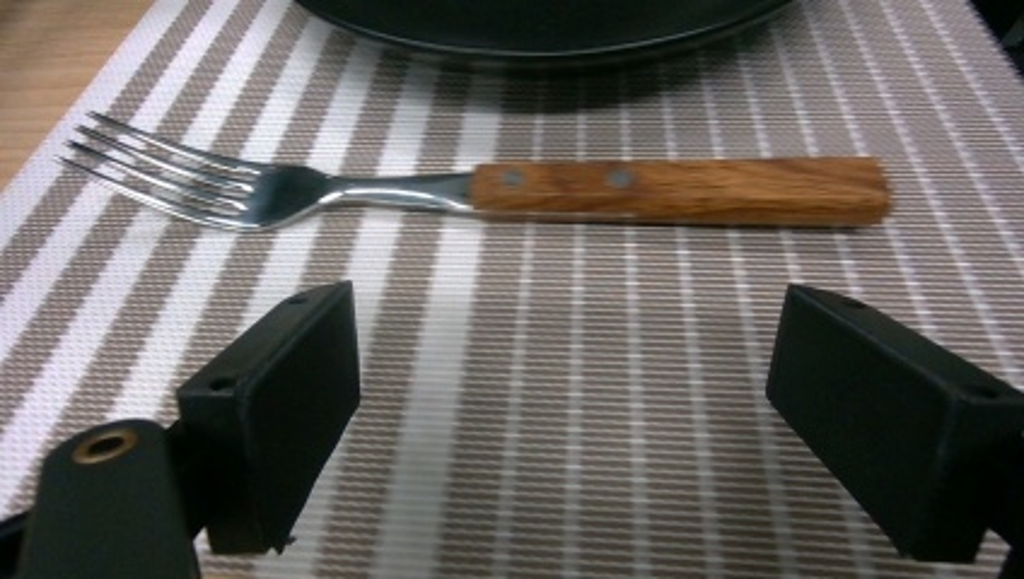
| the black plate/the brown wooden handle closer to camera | The brown wooden handle. |
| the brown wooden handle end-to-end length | 10 cm. |
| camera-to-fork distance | 15 cm. |
